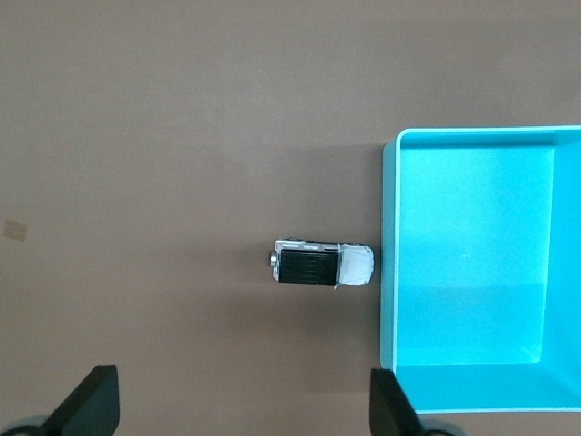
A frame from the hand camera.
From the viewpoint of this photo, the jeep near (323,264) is 518 mm away.
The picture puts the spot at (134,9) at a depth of 536 mm.
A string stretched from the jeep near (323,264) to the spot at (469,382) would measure 243 mm.
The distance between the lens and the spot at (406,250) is 573 mm.
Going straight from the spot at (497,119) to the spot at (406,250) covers 204 mm.
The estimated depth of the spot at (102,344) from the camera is 581 mm.
